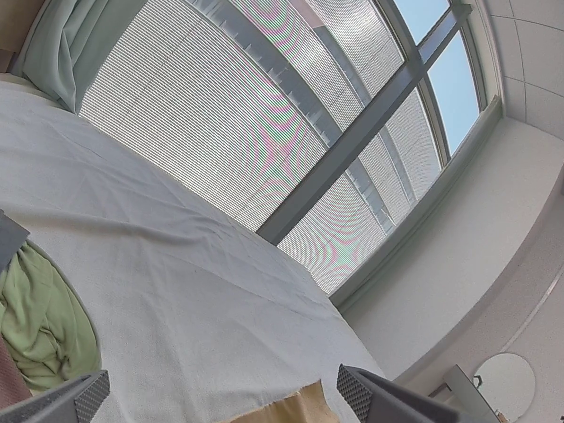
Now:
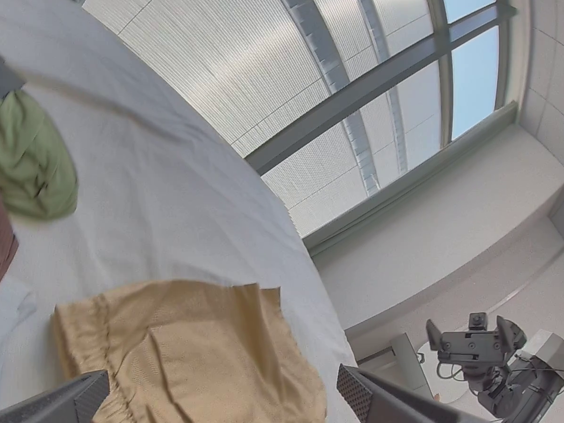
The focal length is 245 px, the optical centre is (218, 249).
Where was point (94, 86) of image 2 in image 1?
[100, 209]
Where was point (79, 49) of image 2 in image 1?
[80, 167]
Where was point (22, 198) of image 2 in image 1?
[46, 375]
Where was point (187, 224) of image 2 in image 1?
[215, 343]
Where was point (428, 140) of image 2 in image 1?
[426, 160]
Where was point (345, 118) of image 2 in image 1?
[346, 168]
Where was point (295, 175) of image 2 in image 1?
[310, 236]
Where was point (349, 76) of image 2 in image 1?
[338, 124]
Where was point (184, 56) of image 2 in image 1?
[182, 146]
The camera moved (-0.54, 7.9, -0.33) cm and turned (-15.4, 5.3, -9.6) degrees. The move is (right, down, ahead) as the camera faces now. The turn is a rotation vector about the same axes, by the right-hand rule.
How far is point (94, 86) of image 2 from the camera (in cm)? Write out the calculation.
In image 1: (100, 209)
Lens distortion: too large to triangulate
Estimated depth: about 37.1 cm
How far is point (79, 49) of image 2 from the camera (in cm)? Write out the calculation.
In image 1: (80, 167)
Lens distortion: too large to triangulate
Estimated depth: about 40.5 cm
